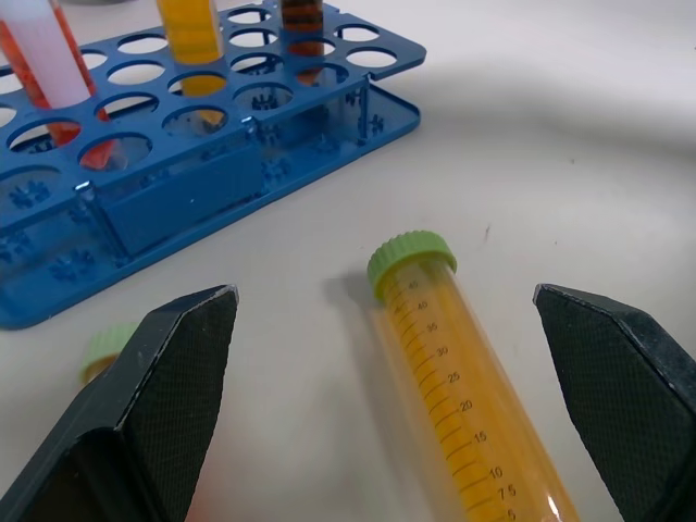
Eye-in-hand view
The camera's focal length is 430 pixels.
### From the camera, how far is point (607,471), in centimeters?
7.4 centimeters

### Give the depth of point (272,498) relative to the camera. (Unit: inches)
5.2 inches

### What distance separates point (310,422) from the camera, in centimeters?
14.8 centimeters

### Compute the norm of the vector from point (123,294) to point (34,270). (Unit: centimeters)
4.1 centimeters

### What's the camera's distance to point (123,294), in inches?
7.3 inches

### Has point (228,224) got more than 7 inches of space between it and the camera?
Yes

